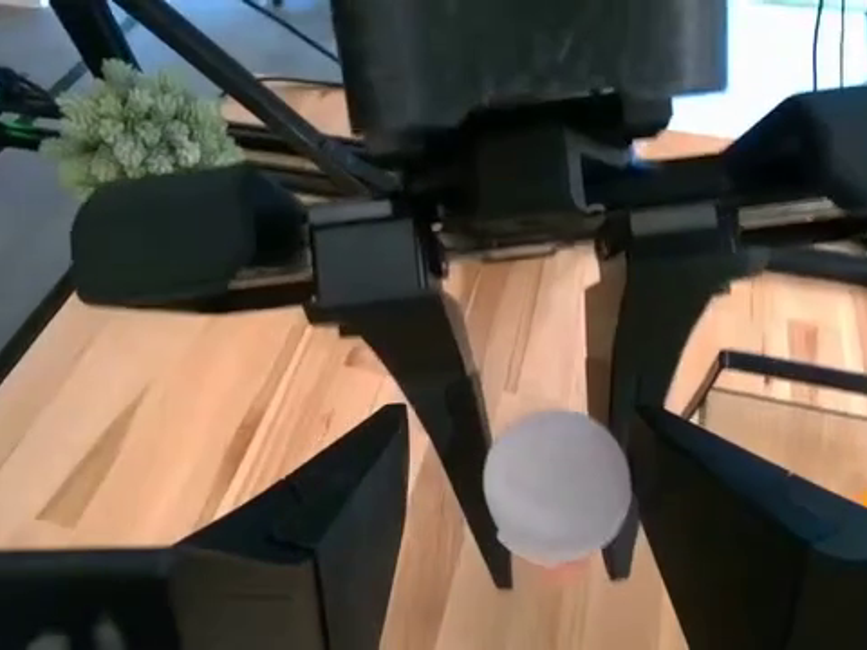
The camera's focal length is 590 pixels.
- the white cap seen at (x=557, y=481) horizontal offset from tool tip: Right 0.5 centimetres.
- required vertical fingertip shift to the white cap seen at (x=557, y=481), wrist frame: Down 0.8 centimetres.
